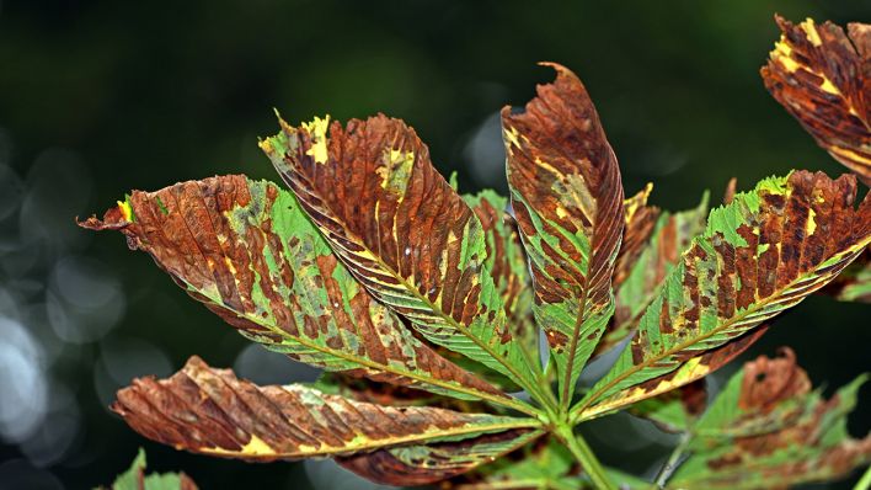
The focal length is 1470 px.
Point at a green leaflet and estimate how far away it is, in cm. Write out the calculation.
Position in the image: (279, 283)
Edge pixels: (135, 195), (527, 409)
Apparent span = sqrt((527 - 135)^2 + (409 - 195)^2) = 447 px
True span: about 13.0 cm
Depth = focal length * true span / apparent span = 1470 * 13.0 / 447 = 42.8 cm
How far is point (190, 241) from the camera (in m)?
0.417
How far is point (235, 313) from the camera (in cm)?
42.4
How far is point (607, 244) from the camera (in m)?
0.414
